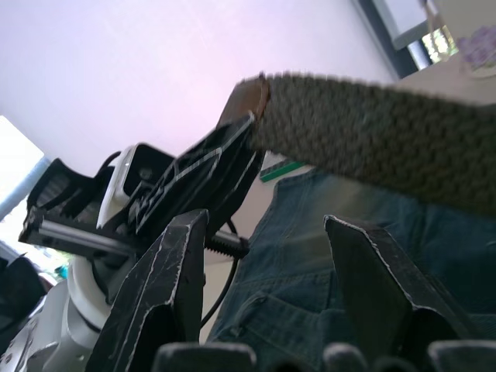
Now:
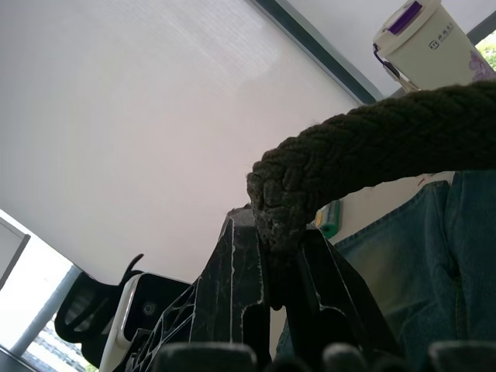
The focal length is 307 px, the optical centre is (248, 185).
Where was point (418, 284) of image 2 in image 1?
[387, 205]
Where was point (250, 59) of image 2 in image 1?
out of view
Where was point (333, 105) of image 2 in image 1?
[345, 27]
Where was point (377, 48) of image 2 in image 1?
out of view
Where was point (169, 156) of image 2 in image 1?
[161, 52]
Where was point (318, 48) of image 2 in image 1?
out of view
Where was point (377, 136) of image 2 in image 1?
on the gripper
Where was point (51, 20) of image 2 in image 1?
out of view
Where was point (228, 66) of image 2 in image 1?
out of view
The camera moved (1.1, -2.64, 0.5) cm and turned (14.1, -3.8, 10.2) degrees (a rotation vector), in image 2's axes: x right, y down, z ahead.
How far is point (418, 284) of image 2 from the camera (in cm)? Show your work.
In image 1: (387, 205)
Lens distortion: small
Corrected for the turn = (387, 205) rotated by (-14.1, 3.8, -10.2) degrees = (427, 256)
Shift in y = 256 - 284 = -28 px
Pixels from centre = 256 - 185 = 71 px
Depth = (focal length * move down - pixels from centre * move ahead) / shift = (307 * (-2.64) - 71 * 0.5) / (-28) = (-810.48 - 35.5) / (-28) = -845.98 / (-28) = 30.2 cm
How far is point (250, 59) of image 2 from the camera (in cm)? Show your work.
In image 1: out of view, so can't triangulate
Depth by eye ~ 78.5 cm
